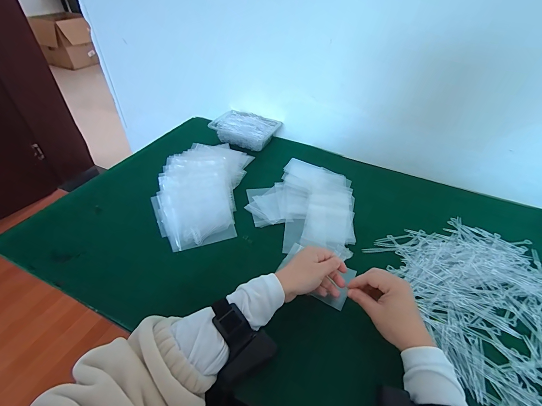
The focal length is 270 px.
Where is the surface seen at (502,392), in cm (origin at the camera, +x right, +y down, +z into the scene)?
(29.6, 24.3, 35.0)

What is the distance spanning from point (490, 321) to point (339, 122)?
63.4 centimetres

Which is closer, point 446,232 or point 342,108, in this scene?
point 446,232

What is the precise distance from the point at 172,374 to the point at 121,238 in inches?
15.56

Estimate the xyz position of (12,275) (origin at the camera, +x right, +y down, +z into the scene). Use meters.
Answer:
(-1.217, 0.340, 1.294)

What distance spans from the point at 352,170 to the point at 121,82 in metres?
0.901

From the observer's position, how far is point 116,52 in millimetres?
926

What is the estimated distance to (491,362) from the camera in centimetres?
37.4

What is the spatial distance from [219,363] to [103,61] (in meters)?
1.031

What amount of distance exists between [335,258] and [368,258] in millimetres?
107

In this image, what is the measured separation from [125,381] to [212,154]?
466 millimetres

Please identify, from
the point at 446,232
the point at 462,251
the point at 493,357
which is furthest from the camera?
the point at 446,232

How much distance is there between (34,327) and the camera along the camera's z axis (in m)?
1.086

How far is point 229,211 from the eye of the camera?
56.3 centimetres

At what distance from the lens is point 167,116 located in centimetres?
123.2

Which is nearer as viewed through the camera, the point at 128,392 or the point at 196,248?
the point at 128,392

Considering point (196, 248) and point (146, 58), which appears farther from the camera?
point (146, 58)

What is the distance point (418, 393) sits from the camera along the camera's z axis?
1.003 ft

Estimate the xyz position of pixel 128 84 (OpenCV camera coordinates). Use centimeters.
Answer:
(-53.8, -44.7, 103.7)

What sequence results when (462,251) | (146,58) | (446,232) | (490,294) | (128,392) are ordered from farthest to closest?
(146,58) > (446,232) > (462,251) > (490,294) > (128,392)

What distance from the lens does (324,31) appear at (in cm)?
81.7

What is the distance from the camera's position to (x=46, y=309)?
3.666ft

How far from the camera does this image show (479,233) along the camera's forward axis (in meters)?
0.546
